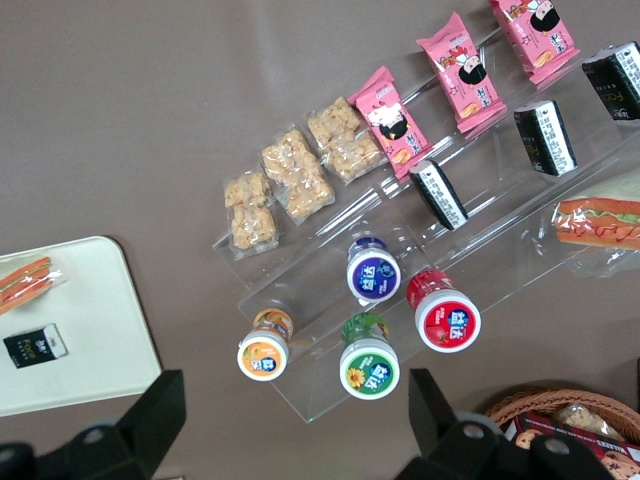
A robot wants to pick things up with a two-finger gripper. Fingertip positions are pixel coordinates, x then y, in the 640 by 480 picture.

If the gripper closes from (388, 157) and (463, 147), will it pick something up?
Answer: No

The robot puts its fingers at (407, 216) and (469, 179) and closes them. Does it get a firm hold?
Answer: Yes

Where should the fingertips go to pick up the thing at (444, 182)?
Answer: [[415, 206], [455, 180]]

